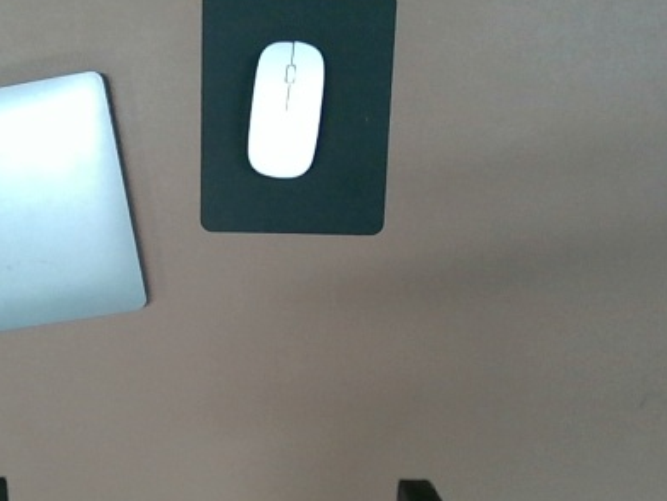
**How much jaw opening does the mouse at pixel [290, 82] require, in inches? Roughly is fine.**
2 inches

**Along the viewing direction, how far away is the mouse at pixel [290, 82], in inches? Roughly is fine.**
22 inches

